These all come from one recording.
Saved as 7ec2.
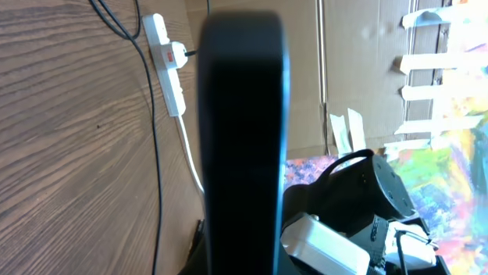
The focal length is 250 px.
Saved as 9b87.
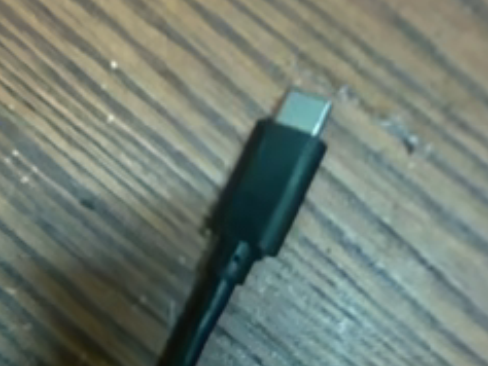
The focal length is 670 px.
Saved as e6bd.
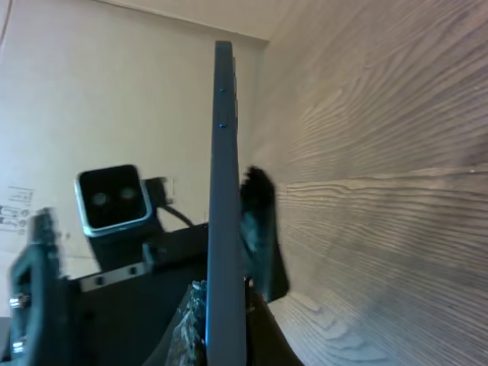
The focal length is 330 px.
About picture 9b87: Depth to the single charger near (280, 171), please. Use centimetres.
About 11.0cm.
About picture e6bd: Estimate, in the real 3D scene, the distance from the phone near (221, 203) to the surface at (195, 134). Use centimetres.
About 82.8cm.
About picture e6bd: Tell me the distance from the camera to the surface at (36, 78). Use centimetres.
About 80.2cm.
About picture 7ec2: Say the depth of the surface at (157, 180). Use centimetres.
About 45.4cm.
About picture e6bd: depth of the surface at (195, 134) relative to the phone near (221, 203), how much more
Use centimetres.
About 80.7cm.
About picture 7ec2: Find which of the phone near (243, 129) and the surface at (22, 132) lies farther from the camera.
The surface at (22, 132).
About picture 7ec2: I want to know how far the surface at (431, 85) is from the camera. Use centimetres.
About 93.2cm.
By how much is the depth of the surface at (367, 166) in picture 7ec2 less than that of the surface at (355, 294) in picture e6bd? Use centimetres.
13.9cm.
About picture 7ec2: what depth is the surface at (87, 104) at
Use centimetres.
About 29.8cm.
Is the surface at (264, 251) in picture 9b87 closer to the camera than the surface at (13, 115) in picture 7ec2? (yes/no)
Yes.
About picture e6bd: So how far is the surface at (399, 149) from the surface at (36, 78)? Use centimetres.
About 85.9cm.
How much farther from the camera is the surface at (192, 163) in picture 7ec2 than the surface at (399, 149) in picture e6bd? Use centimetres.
34.4cm.
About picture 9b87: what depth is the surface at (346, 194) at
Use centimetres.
About 11.5cm.
